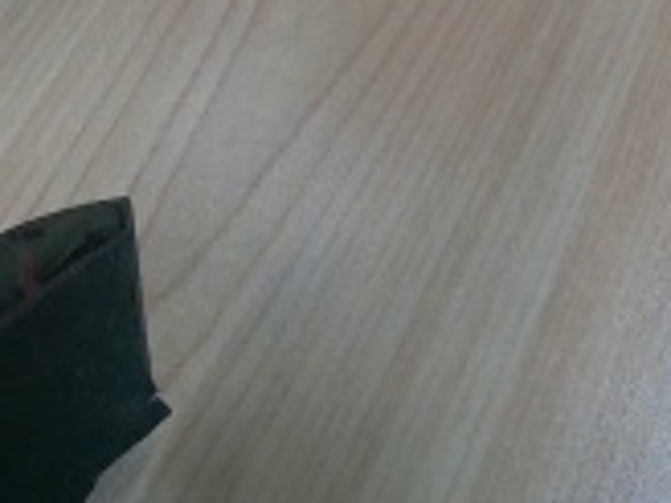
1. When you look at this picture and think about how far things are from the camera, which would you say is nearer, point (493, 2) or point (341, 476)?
point (341, 476)
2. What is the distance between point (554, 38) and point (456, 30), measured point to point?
14 mm
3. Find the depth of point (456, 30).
126 mm
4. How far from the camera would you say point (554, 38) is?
124 mm
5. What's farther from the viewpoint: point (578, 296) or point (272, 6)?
point (272, 6)
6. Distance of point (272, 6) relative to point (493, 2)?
33 mm
